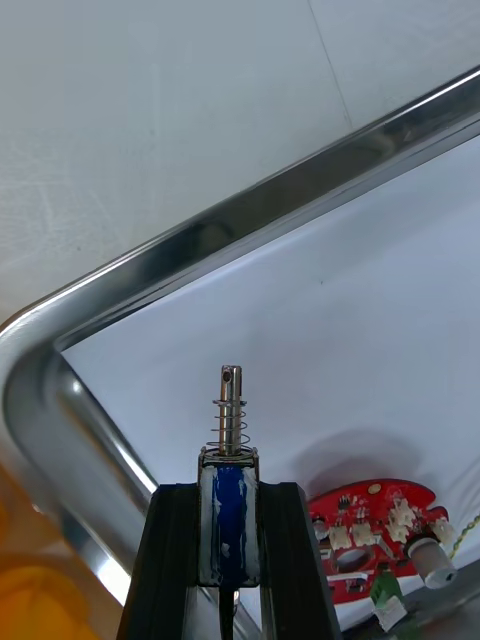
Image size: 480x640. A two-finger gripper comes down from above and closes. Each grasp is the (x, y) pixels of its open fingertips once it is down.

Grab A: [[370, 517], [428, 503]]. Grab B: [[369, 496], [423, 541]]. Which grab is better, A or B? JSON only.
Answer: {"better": "A", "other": "slips"}

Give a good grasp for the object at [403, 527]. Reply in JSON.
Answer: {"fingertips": [[361, 530], [433, 506]]}

